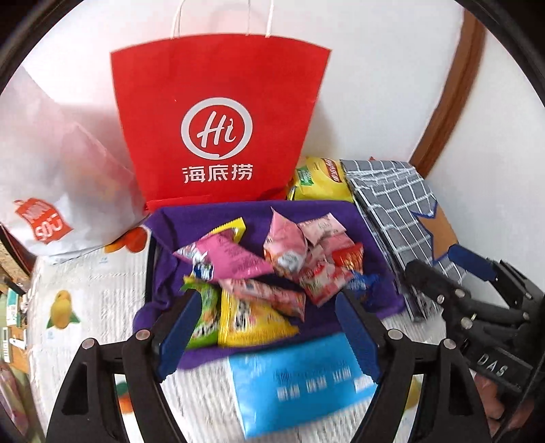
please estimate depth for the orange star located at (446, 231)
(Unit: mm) 358 mm
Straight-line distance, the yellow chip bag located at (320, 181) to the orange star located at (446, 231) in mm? 332 mm
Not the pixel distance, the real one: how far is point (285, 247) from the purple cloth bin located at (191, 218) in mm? 150 mm
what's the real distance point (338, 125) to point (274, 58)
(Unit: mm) 275 mm
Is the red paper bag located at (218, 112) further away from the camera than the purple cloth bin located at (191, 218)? no
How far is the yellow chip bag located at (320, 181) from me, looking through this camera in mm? 366 mm
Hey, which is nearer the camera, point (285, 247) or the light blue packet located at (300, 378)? the light blue packet located at (300, 378)
